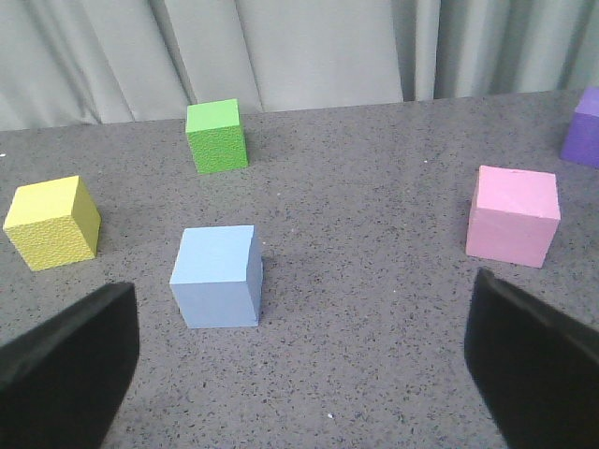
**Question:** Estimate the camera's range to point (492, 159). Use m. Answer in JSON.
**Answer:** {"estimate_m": 0.525}

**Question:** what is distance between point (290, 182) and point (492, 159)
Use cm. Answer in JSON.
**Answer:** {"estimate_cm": 23.2}

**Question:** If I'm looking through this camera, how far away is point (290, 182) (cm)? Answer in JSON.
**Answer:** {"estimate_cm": 52.7}

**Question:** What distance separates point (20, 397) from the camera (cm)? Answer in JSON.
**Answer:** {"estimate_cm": 6.1}

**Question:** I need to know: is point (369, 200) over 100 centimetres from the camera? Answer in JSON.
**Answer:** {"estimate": false}

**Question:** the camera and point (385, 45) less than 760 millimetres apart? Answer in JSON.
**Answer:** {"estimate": true}

